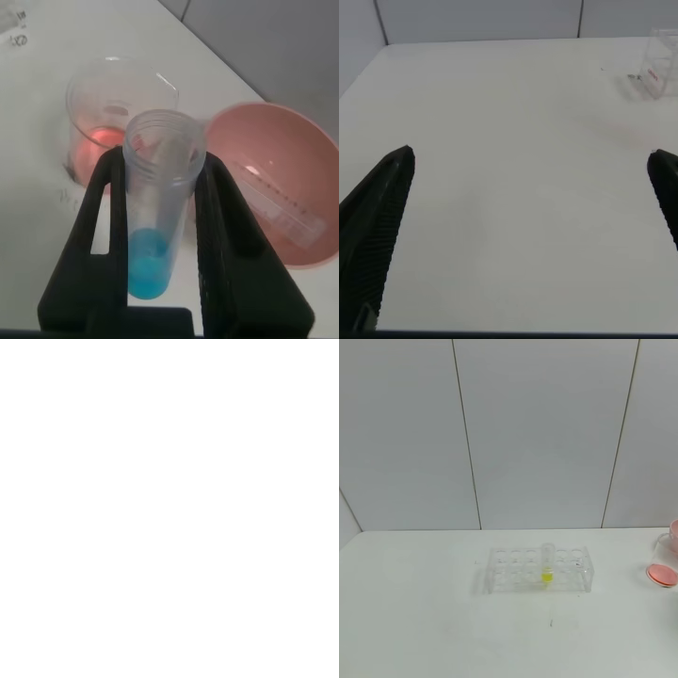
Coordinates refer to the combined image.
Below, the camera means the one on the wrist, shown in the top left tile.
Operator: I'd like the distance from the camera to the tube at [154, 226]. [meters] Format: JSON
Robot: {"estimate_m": 0.12}
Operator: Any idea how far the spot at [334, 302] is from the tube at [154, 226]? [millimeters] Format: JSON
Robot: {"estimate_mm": 284}
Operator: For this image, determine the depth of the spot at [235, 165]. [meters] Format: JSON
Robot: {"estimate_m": 0.32}
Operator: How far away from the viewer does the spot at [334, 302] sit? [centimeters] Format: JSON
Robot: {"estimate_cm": 32}
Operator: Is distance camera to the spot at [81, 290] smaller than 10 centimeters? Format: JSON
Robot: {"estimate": true}
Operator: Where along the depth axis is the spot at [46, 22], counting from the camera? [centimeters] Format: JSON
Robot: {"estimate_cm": 35}
